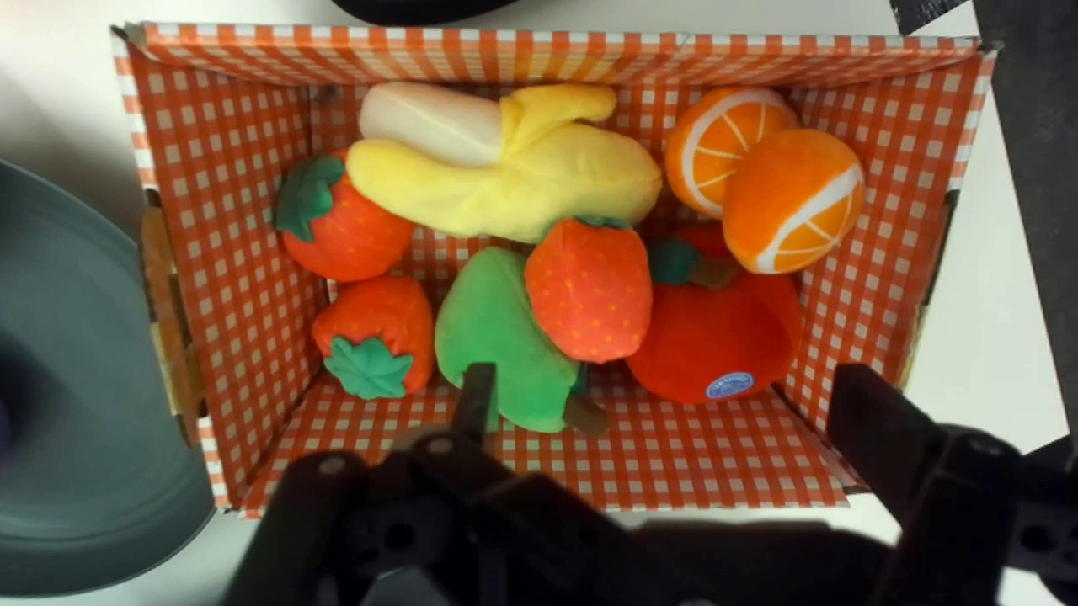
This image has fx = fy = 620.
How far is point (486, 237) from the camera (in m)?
0.293
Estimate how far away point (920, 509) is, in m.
0.091
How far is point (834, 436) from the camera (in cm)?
15.8
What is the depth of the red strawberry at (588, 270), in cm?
23.6
